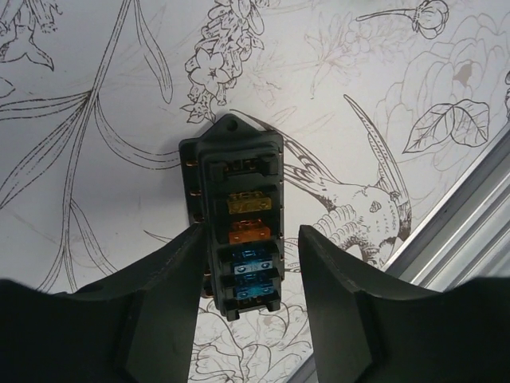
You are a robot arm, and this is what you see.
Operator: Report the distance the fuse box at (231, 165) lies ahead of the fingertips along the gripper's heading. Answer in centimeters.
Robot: 1.7 cm
